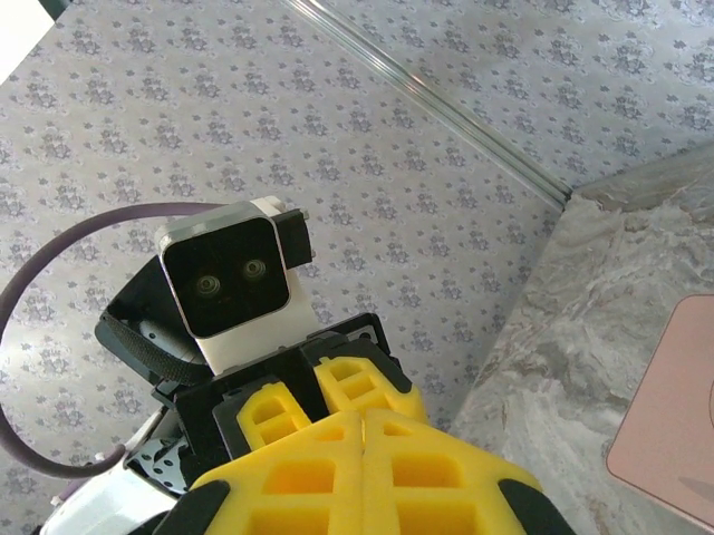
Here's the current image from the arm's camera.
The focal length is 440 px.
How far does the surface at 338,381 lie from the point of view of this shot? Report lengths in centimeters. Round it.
The surface at 338,381 sits about 14 centimeters away.
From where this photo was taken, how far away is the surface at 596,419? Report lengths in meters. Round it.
Approximately 0.50 meters.
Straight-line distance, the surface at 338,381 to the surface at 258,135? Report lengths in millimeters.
Best guess: 718 millimeters.
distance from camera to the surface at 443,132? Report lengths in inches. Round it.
About 34 inches from the camera.
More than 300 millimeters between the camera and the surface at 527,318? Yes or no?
Yes
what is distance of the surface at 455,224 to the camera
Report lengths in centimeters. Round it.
It's about 86 centimeters away.
